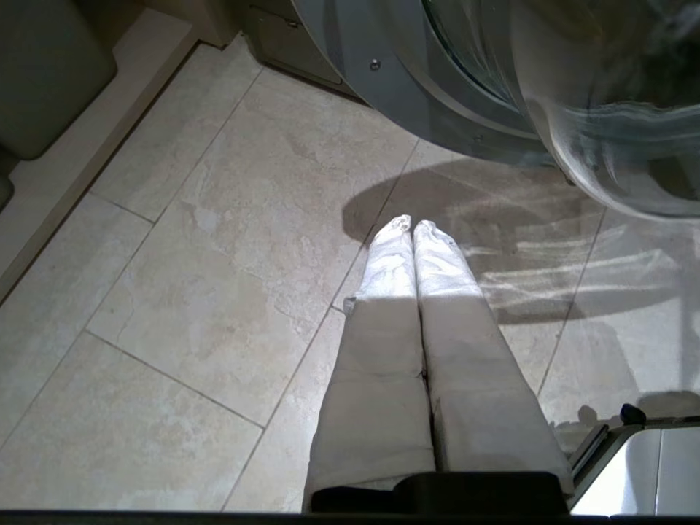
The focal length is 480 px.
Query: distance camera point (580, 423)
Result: 686 millimeters
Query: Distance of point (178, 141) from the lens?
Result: 933 millimeters
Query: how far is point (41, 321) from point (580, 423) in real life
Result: 908 millimeters
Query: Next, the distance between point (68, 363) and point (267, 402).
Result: 354 millimeters
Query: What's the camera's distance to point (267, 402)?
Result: 755 millimeters
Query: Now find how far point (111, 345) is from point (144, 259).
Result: 160 millimeters
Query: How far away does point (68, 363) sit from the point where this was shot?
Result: 810 millimeters
